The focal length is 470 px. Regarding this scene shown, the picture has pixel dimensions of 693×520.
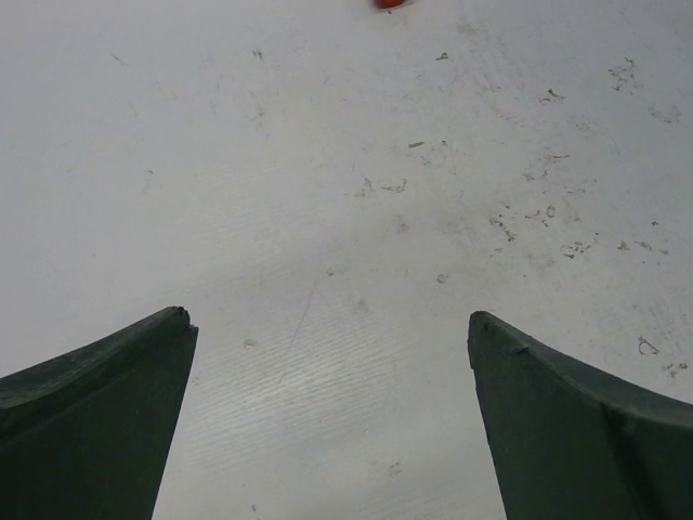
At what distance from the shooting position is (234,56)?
393mm

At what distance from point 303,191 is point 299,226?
0.029 metres

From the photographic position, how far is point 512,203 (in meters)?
0.347

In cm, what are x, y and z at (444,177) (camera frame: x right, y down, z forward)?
(7.4, -6.2, 35.4)

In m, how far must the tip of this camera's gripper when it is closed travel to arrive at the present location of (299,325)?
0.167

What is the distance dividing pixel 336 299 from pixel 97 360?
0.743 feet

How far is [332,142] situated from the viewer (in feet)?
1.195

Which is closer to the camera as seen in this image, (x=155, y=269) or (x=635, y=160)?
(x=155, y=269)

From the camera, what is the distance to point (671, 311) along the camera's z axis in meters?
0.318

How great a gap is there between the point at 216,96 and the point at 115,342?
313mm

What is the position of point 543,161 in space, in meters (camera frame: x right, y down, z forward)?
(0.151, -0.075, 0.360)

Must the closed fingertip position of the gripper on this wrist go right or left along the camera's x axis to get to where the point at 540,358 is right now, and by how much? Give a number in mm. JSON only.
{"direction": "right", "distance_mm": 47}

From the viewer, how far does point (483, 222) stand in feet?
1.119

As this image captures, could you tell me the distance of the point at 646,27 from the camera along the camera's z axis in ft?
1.349

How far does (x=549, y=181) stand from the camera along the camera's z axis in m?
0.354

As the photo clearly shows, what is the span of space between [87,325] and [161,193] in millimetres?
106

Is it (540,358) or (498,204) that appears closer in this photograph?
(540,358)

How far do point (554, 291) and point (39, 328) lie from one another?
1.148 feet

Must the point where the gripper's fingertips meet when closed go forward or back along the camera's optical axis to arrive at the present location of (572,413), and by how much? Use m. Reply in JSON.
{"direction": "back", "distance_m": 0.070}

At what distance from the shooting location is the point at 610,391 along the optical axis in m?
0.083

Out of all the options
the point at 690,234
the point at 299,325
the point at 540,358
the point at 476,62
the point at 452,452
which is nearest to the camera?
the point at 540,358

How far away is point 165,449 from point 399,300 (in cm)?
21.2

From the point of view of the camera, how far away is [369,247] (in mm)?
333

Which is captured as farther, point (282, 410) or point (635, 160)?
point (635, 160)

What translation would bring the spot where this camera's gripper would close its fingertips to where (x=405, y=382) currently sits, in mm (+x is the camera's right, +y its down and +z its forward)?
(44, 60, 150)

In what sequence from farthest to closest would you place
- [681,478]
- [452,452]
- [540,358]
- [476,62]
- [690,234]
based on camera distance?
[476,62]
[690,234]
[452,452]
[540,358]
[681,478]

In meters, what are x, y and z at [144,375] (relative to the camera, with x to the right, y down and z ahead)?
(-0.049, 0.028, 0.113)
